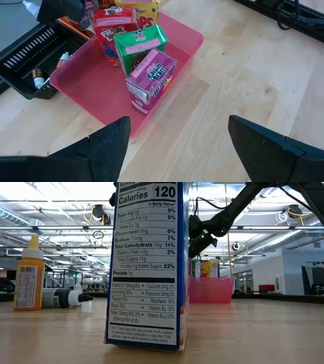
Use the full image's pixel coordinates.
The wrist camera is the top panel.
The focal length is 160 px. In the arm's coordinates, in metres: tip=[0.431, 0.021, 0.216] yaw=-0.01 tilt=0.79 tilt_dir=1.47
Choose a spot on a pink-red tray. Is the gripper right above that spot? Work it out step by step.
Pink-red tray: at (91, 86)
Going straight down, the gripper lands at: (158, 151)
Gap right in the picture ≈ -0.146 m
Gap up in the picture ≈ 0.131 m
Picture right, in the arm's axes = (cos(yaw), sin(yaw)) = (cos(-0.01), sin(-0.01)) = (1.000, -0.010)
Picture up, in the arm's axes = (-sin(yaw), cos(yaw)) = (0.010, 1.000)
Move = gap right × picture right + gap up × picture up = -0.146 × (1.000, -0.010) + 0.131 × (0.010, 1.000) = (-0.145, 0.132) m
New position = tip + move = (0.431, 0.021) + (-0.145, 0.132) = (0.286, 0.153) m
Distance to move = √((-0.145)² + 0.132²) = 0.196 m
Lined up (within 0.02 m)? 0.196 ≥ 0.02, so no
